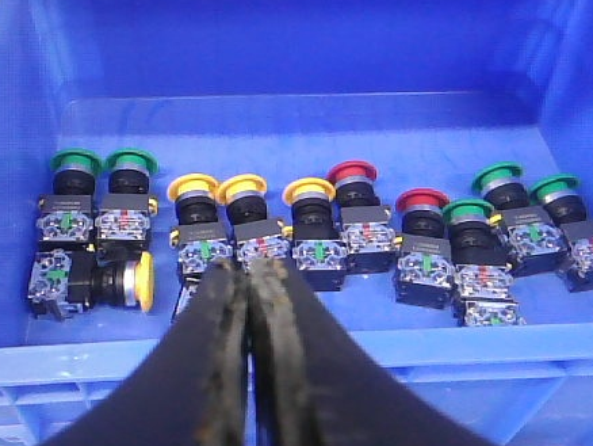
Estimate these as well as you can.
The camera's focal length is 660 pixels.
The scene depth at the surface at (394, 422) is 7.0 cm.
Seen from the camera, the surface at (171, 236) lies at a depth of 44.4 cm.
From where the picture was taken, the surface at (364, 46) is about 53.6 cm away.
The scene depth at the surface at (289, 175) is 52.0 cm.
